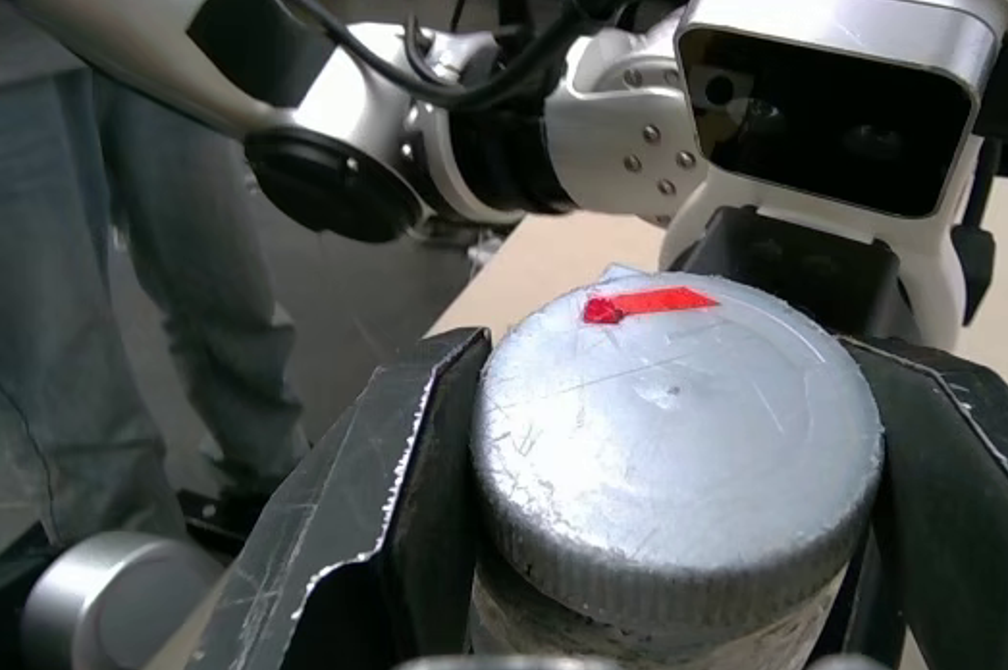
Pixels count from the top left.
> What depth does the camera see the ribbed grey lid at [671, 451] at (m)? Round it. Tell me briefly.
From the viewpoint of this photo, the ribbed grey lid at [671, 451] is 0.08 metres away.
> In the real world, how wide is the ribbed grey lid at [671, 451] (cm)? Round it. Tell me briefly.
The width of the ribbed grey lid at [671, 451] is 4 centimetres.
